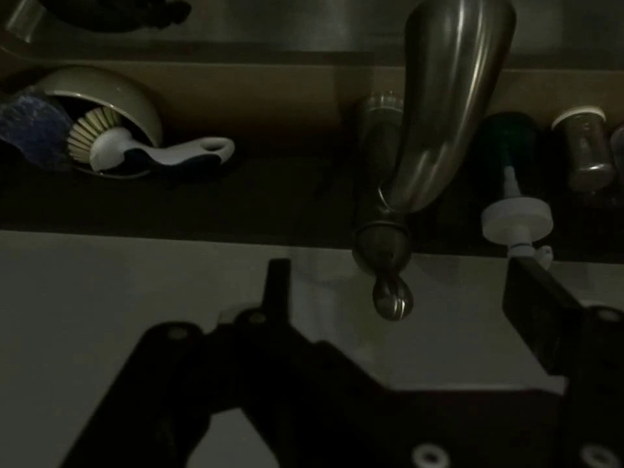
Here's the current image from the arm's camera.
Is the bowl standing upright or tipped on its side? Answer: The bowl is tipped on its side, with its opening facing the brush.
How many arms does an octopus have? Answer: An octopus has eight arms.
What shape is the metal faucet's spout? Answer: The spout is a smooth, curved tube.
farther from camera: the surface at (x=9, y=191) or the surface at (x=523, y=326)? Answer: the surface at (x=9, y=191)
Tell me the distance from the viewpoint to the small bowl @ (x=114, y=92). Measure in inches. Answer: 17.4 in
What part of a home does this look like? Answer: It looks like the area around a kitchen sink.
